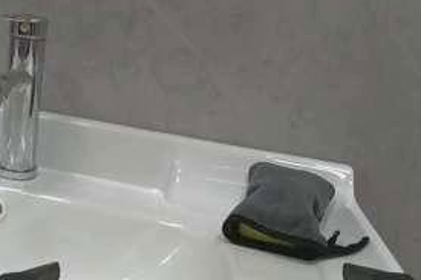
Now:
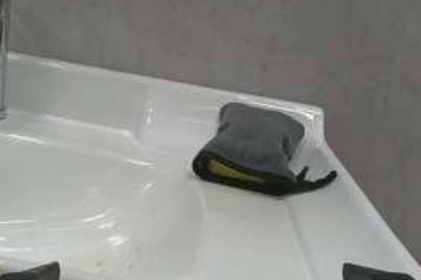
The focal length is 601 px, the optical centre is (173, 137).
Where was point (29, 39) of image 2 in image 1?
[61, 98]
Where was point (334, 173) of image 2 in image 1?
[366, 239]
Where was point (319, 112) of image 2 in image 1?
[349, 171]
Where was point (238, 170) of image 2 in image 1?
[267, 234]
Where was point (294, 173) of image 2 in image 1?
[325, 237]
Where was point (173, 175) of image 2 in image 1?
[203, 237]
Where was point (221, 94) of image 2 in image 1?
[250, 152]
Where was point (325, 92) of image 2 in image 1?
[355, 151]
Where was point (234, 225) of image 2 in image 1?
out of view
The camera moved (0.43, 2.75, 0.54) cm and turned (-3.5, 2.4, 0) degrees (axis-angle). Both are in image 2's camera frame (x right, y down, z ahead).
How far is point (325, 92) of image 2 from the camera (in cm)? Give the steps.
Same point in image 1: (355, 151)
Lens distortion: small
With the camera's turn undone = (355, 151) rotated by (3.5, -2.4, 0) degrees = (328, 114)
Shift in y = 114 - 92 = 22 px
Pixels from centre = 114 - 137 = -23 px
Depth = (focal length * move down - pixels from centre * move ahead) / shift = (601 * 2.75 - (-23) * 0.54) / 22 = (1652.75 - (-12.42)) / 22 = 1665.17 / 22 = 75.7 cm
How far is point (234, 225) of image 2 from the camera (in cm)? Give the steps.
Same point in image 1: out of view, so can't triangulate
Estimated depth: about 51.1 cm
